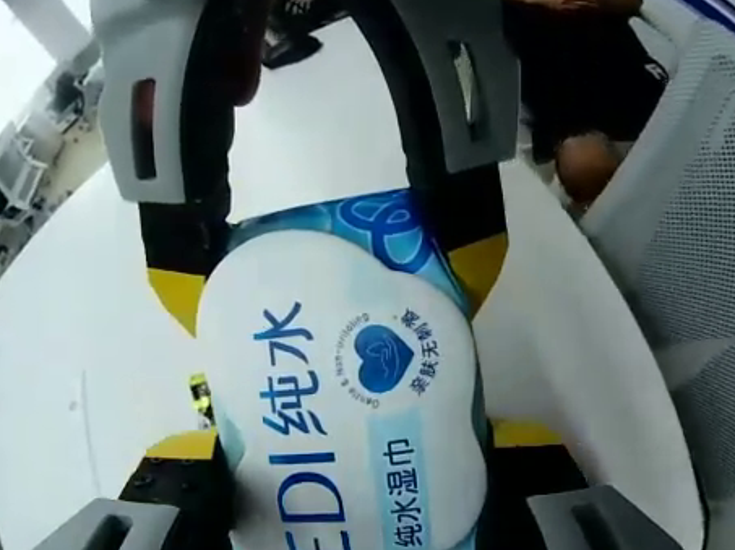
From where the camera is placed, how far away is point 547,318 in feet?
0.752

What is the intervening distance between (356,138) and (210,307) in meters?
0.303

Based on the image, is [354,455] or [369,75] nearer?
[354,455]

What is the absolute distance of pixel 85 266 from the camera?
402mm

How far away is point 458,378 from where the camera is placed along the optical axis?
3.23 inches

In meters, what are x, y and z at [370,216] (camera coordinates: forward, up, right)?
(0.102, 0.017, 0.001)

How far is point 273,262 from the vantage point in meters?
0.091

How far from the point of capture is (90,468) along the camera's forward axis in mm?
260

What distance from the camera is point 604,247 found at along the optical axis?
0.240m

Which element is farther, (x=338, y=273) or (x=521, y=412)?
(x=521, y=412)

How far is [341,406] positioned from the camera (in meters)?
0.080

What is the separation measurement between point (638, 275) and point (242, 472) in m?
0.296

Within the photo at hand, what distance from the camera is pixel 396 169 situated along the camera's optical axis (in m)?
0.317

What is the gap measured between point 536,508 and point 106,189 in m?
0.688

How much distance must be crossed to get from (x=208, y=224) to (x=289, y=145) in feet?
1.042

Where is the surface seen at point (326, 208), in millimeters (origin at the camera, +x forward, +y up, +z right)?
(104, 21, -12)

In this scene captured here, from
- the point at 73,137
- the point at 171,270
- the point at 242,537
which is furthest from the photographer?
the point at 73,137
